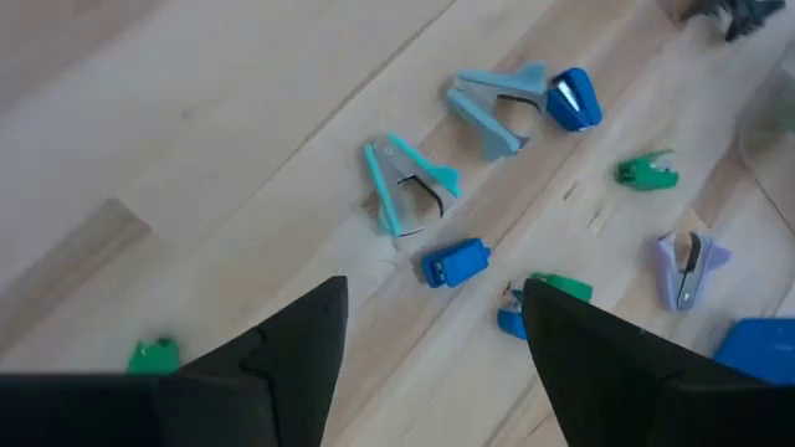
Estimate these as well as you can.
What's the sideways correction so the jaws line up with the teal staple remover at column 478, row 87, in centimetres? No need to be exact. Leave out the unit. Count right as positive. 4
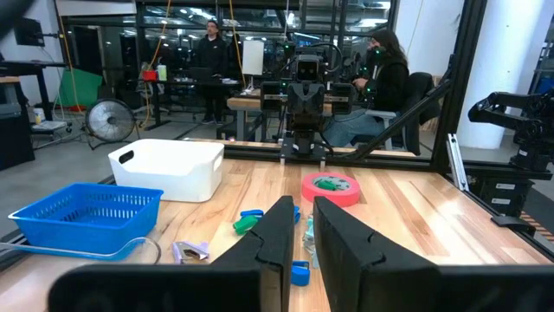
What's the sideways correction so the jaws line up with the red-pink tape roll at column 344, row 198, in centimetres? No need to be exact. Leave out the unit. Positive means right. 11
